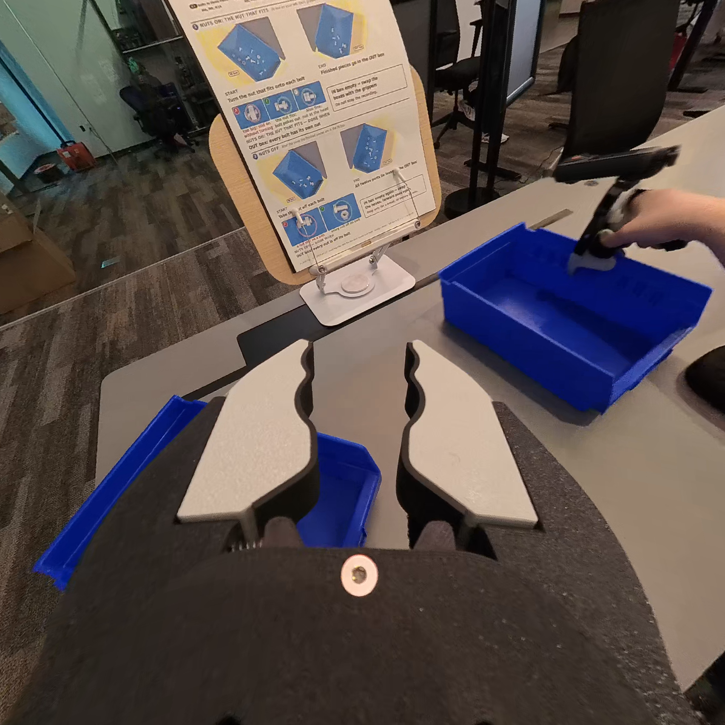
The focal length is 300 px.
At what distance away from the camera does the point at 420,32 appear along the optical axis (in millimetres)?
814

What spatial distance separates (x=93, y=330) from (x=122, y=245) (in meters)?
1.321

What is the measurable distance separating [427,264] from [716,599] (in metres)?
0.627

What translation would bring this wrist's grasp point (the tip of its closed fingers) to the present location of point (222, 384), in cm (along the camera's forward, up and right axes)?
(40.9, -4.8, -25.4)

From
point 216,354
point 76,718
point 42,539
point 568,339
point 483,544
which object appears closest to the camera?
point 76,718

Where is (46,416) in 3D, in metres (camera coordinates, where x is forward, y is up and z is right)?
(1.604, -0.286, -1.668)

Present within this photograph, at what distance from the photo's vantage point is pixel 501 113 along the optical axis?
3.049ft

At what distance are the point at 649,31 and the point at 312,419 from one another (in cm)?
176.9

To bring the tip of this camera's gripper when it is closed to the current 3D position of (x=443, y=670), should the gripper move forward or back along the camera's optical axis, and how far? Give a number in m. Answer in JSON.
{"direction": "back", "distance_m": 0.104}

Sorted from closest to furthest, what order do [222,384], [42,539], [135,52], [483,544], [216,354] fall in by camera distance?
[483,544]
[222,384]
[216,354]
[42,539]
[135,52]

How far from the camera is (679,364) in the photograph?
0.442m

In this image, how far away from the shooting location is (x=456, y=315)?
529mm

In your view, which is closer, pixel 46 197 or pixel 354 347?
pixel 354 347

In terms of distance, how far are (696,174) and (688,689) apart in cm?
111.3

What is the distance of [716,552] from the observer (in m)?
0.308

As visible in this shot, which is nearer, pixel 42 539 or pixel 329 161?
pixel 329 161

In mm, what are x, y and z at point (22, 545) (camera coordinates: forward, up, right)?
(1180, -708, -1317)

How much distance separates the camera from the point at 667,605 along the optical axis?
11.41 inches

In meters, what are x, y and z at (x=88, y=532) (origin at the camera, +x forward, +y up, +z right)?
(0.340, -0.190, -0.307)

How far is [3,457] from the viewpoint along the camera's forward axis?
1474 mm

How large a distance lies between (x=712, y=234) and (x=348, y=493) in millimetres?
522

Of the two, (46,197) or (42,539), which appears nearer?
(42,539)

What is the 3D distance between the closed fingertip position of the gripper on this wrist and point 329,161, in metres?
0.427

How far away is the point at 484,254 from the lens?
551 millimetres

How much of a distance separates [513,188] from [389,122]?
2323mm

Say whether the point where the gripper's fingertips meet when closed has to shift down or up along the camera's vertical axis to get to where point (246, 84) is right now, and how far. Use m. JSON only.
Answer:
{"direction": "up", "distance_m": 0.347}

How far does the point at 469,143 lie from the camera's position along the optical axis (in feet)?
9.901
